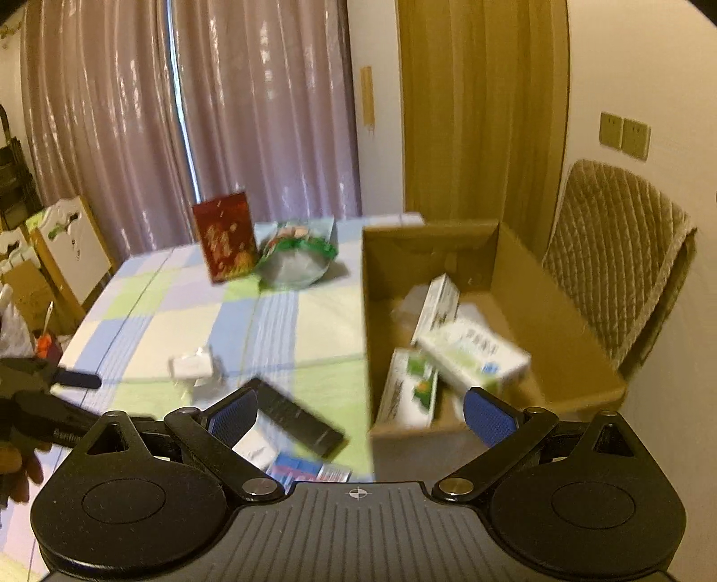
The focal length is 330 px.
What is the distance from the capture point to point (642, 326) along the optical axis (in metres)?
0.49

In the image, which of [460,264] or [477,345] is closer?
[477,345]

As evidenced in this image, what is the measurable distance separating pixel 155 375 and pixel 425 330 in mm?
379

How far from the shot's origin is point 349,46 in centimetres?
109.5

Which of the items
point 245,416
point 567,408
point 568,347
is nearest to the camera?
point 245,416

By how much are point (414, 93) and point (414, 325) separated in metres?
0.53

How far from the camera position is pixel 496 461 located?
0.06 metres

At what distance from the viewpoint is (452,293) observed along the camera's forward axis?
45.5cm

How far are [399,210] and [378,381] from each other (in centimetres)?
59.2

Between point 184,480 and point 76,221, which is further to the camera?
point 76,221

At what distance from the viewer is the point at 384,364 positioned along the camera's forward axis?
40.7 cm

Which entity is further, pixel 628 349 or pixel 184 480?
pixel 628 349

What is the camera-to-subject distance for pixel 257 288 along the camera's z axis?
22.44 inches

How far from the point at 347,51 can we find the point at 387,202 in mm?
786

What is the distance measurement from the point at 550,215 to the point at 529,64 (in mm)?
456

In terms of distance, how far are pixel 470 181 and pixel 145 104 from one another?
4.632ft

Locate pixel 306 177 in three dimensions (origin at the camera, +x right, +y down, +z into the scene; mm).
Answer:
(-240, -617, 1467)

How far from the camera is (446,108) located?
0.65 meters

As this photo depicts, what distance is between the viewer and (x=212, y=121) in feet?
4.06

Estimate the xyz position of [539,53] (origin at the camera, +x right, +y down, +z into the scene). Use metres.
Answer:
(0.457, -0.647, 0.563)

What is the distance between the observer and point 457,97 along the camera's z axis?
25.05 inches

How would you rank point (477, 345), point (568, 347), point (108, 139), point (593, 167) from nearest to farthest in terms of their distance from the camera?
point (568, 347), point (477, 345), point (593, 167), point (108, 139)

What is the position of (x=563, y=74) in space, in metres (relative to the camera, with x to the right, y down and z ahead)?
(0.543, -0.622, 0.596)
